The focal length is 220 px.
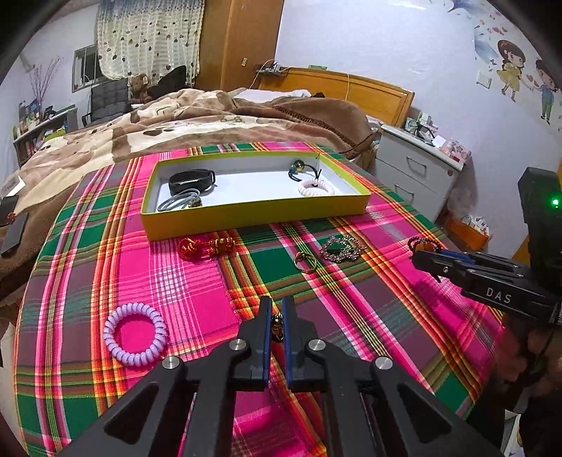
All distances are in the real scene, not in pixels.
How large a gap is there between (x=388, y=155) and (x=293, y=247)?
0.872 meters

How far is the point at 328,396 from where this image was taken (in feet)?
0.178

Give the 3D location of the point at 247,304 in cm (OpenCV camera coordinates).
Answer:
(-2.4, 4.6, 16.5)

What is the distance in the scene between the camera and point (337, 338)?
0.151 meters

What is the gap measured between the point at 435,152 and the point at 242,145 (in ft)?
2.518

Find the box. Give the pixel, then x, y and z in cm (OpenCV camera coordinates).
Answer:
[256,214], at (-2.3, -3.2, 22.7)

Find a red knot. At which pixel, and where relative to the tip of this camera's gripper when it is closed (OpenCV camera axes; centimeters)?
(206, 246), offset (-7.0, -3.4, 7.0)

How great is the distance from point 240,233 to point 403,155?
2.901ft

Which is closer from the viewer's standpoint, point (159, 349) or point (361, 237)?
point (159, 349)

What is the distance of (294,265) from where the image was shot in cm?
20.2

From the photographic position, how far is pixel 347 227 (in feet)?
0.851

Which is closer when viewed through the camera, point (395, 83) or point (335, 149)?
point (335, 149)

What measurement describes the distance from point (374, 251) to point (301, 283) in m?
0.106

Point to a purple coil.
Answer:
(135, 334)

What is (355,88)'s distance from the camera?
43.33 inches

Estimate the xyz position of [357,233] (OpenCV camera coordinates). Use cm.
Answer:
(9.8, -1.5, 25.5)

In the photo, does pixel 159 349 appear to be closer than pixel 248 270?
Yes

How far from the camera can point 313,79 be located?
131.7 cm

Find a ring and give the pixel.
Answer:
(305,262)

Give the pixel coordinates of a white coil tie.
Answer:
(316,188)

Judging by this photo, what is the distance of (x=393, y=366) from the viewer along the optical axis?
62 mm

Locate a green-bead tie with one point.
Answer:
[299, 167]

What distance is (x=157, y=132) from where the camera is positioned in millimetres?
645
